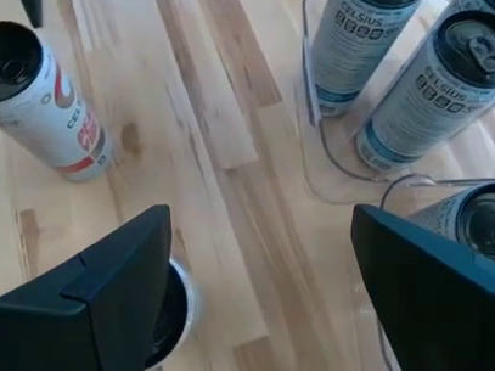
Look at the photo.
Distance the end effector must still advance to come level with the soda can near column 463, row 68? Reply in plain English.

13.0 centimeters.

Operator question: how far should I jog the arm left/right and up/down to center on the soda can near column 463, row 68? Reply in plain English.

Translate 12.2 centimeters right and 2.2 centimeters up.

